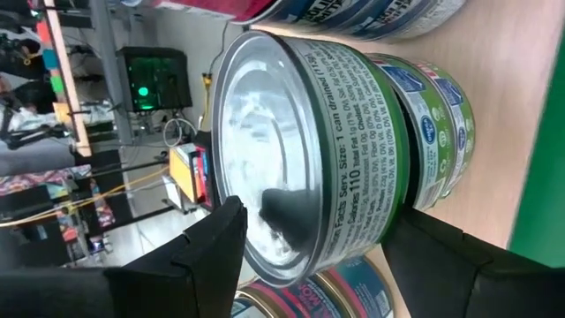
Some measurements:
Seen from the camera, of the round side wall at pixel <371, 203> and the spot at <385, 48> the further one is the spot at <385, 48>.
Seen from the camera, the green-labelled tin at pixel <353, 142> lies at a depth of 77 millimeters.
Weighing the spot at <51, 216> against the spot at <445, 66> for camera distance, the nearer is the spot at <445, 66>.
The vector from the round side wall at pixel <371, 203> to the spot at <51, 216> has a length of 3033 millimeters.
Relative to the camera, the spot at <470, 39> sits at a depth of 125 millimeters.
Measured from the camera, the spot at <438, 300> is 70 millimeters away.
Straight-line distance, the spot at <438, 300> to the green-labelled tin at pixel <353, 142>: 45 millimeters.
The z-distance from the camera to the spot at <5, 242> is 2165 millimeters.
